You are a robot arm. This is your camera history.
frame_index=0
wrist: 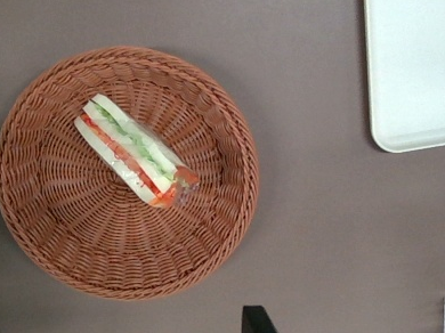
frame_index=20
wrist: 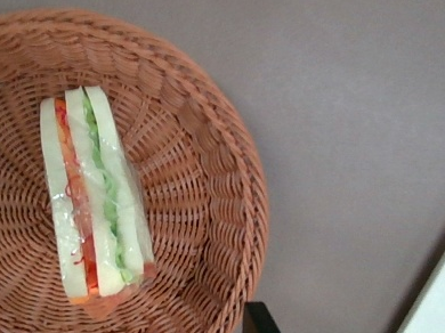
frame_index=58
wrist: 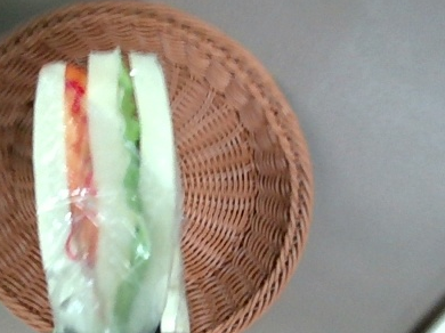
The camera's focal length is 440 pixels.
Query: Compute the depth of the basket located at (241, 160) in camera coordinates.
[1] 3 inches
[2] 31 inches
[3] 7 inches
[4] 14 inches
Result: 4
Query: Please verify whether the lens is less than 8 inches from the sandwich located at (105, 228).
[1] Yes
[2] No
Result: 1
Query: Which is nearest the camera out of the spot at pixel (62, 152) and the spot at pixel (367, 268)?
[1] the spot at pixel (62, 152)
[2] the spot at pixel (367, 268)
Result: 1
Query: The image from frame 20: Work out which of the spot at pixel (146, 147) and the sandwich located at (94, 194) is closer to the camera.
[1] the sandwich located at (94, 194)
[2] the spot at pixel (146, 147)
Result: 1
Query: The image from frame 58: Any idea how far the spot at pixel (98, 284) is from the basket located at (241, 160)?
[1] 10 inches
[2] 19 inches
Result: 1
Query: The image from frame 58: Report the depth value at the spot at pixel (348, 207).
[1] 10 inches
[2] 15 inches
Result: 2
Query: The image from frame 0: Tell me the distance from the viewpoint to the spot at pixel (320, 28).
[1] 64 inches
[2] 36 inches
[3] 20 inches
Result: 3
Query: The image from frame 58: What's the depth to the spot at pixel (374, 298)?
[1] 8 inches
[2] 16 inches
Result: 2
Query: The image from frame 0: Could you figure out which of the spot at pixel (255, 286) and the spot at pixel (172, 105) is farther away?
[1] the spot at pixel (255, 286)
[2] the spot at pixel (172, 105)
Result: 1
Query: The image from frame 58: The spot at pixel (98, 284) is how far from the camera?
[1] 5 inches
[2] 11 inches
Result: 1
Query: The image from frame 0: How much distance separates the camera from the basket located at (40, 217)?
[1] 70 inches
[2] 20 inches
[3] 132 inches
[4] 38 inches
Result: 2
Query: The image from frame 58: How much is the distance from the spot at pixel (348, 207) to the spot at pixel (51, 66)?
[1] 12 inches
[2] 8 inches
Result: 1
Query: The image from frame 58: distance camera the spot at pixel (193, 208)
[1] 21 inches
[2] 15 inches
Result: 2
